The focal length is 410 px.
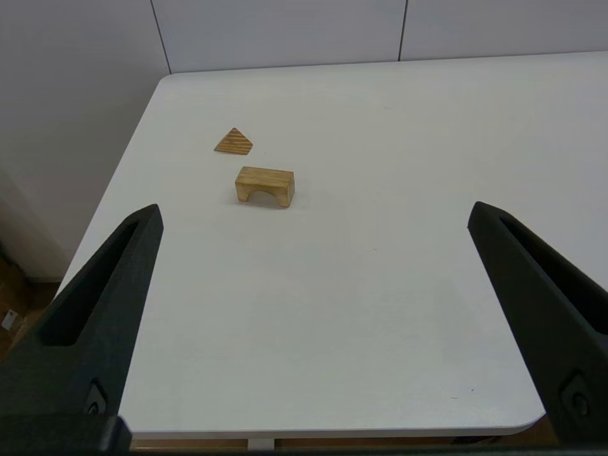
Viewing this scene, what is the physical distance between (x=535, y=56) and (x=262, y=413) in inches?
28.77

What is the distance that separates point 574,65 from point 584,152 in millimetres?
254

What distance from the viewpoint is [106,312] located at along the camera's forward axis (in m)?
0.080

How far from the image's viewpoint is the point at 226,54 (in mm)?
703

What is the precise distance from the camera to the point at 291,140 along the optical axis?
22.02 inches

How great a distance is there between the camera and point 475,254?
409 mm

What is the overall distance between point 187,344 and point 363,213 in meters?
0.230

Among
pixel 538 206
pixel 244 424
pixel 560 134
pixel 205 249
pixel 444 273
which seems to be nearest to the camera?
pixel 244 424

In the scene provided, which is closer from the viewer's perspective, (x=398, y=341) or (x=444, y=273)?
(x=398, y=341)

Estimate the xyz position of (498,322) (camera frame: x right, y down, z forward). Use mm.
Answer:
(168, 82, 356)

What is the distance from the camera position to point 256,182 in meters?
0.449

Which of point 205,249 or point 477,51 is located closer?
point 205,249

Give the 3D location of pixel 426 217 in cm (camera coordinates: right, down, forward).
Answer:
(13.2, -1.1, 44.7)

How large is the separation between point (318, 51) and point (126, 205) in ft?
1.401

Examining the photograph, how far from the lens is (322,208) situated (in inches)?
18.17

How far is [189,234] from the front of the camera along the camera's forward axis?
44.0cm

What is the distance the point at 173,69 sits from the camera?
719 millimetres

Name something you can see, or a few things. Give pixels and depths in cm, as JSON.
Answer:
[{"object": "notched light-wood arch block", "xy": [265, 186], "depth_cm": 44.7}]
